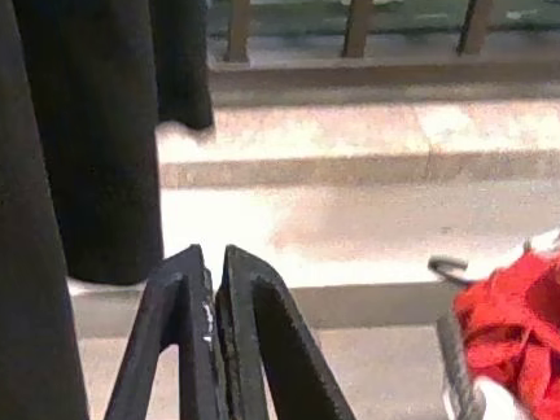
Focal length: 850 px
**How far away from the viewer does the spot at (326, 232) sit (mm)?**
1007mm

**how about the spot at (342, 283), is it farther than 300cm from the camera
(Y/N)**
N

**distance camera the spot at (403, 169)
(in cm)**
94.4cm

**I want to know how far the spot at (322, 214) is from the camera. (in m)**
0.987m

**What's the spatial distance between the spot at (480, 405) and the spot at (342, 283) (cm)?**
46.2cm

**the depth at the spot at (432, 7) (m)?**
0.990m

